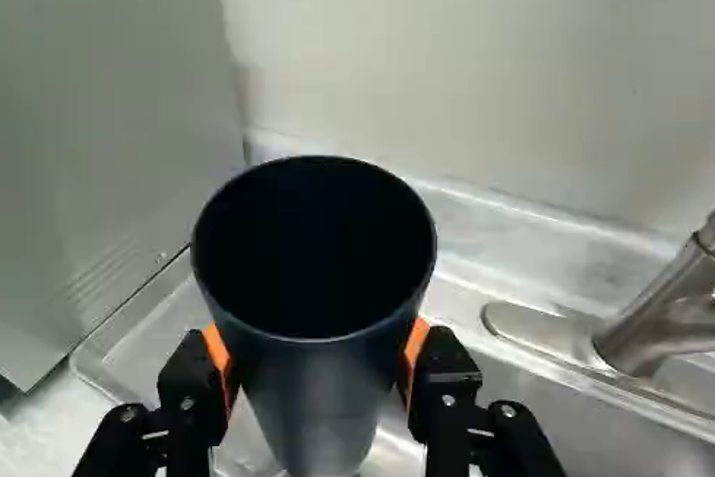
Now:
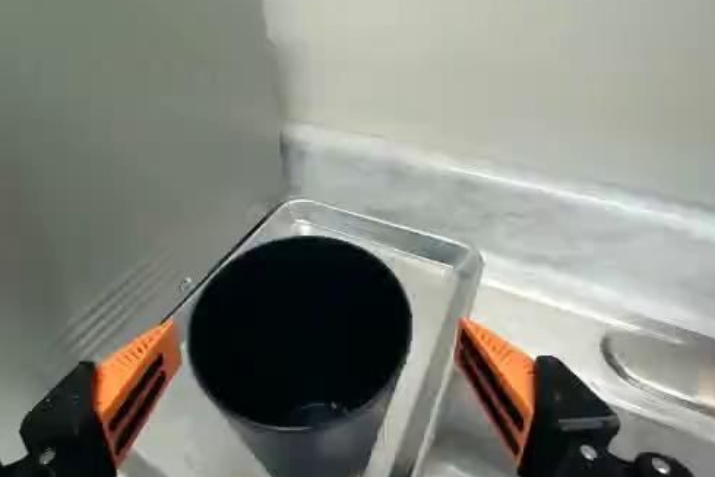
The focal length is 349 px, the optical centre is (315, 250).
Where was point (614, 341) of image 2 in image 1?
[491, 309]
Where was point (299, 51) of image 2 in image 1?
[259, 70]
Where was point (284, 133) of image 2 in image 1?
[247, 137]
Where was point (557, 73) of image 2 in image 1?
[452, 102]
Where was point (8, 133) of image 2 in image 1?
[33, 140]
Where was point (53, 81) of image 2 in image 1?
[65, 103]
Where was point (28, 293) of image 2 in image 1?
[41, 255]
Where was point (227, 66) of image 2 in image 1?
[195, 86]
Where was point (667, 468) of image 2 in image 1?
on the gripper
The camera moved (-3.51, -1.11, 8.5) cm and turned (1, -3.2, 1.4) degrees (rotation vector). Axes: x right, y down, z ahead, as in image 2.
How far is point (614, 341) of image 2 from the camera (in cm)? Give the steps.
Match in image 1: (491, 309)
Lens distortion: small
Without the rotation = (491, 309) rotated by (-1, 3.2, -1.4) degrees = (518, 312)
Shift in x = 518 - 614 = -96 px
Pixels from centre = 518 - 315 = 203 px
Depth = (focal length * move right - pixels from centre * move ahead) / shift = (349 * (-3.51) - 203 * 8.5) / (-96) = (-1224.99 - 1725.5) / (-96) = -2950.49 / (-96) = 30.7 cm
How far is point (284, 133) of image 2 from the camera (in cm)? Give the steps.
Match in image 1: (247, 137)
Lens distortion: small
Without the rotation = (247, 137) rotated by (-1, 3.2, -1.4) degrees = (265, 146)
Shift in x = 265 - 284 = -19 px
Pixels from centre = 265 - 315 = -50 px
Depth = (focal length * move right - pixels from centre * move ahead) / shift = (349 * (-3.51) - (-50) * 8.5) / (-19) = (-1224.99 - (-425)) / (-19) = -799.99 / (-19) = 42.1 cm
